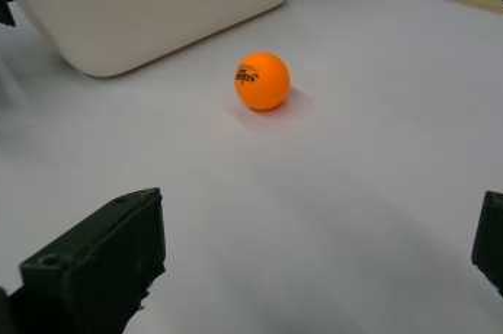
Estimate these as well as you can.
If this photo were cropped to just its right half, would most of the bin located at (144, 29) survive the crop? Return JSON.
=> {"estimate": "no"}
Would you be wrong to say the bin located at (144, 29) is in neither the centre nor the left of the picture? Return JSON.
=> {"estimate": "yes"}
